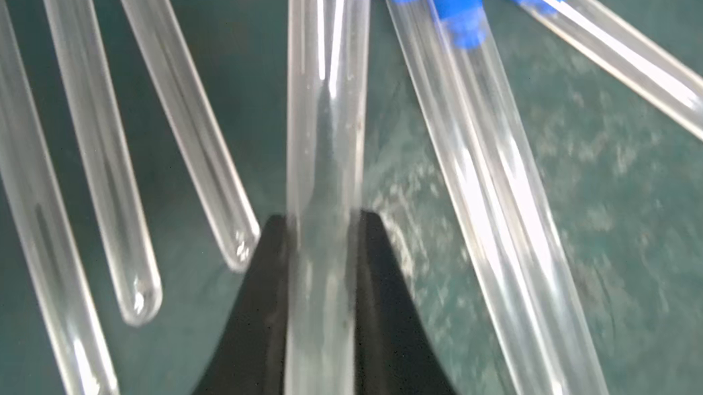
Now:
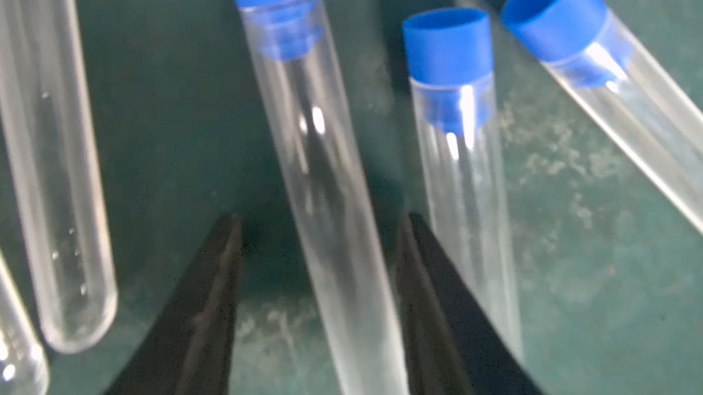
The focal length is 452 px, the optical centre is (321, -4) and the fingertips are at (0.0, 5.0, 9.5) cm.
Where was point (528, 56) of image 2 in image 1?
[510, 1]
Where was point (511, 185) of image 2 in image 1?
[519, 82]
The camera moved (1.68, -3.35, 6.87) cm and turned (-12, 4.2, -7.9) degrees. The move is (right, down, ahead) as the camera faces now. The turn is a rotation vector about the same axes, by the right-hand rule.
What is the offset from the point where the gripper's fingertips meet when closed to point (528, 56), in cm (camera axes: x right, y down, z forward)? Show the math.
Match in image 1: (510, 1)
Lens distortion: small
With the camera's turn undone = (510, 1) rotated by (12, -4.2, 7.9) degrees = (479, -70)
Shift in y = -70 - 56 = -126 px
Pixels from centre = -70 - (-4) = -66 px
Depth = (focal length · move down - pixels from centre · move ahead) / shift = (452 · (-3.35) - (-66) · 6.87) / (-126) = (-1514.2 - (-453.42)) / (-126) = -1060.78 / (-126) = 8.4 cm
Right of the camera = (x - centre x) · depth / focal length = (528 - 321) · 8.4 / 452 = 3.8 cm
Down from the camera = (y - centre y) · depth / focal length = (56 - (-4)) · 8.4 / 452 = 1.1 cm
From the fingertips = (right, down, depth) - fingertips = (3.8, 1.1, 8.4) - (0.0, 5.0, 9.5) = (3.8, -3.9, -1.1) cm
Between the fingers? no
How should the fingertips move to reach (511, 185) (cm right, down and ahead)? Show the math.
Match in image 1: (519, 82)
Lens distortion: small
With the camera's turn undone = (519, 82) rotated by (12, -4.2, 7.9) degrees = (470, 8)
Shift in y = 8 - 185 = -177 px
Pixels from centre = 8 - (-4) = 12 px
Depth = (focal length · move down - pixels from centre · move ahead) / shift = (452 · (-3.35) - 12 · 6.87) / (-177) = (-1514.2 - 82.44) / (-177) = -1596.64 / (-177) = 9.0 cm
Right of the camera ≈ 3.8 cm
Down from the camera ≈ 3.5 cm
From the fingertips = (right, down, depth) - fingertips = (3.8, 3.5, 9.0) - (0.0, 5.0, 9.5) = (3.8, -1.5, -0.5) cm
Between the fingers? maybe
